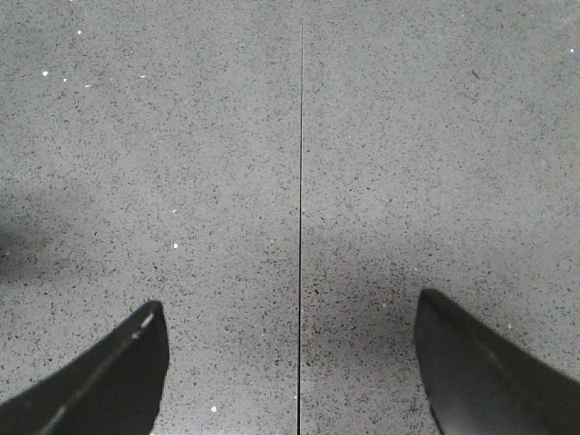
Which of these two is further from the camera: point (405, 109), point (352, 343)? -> Point (405, 109).
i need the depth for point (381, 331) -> 35 centimeters.
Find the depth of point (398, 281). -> 36 centimeters.
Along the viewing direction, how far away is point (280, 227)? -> 38 centimeters.
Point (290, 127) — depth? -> 42 centimeters.
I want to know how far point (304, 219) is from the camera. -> 38 centimeters.
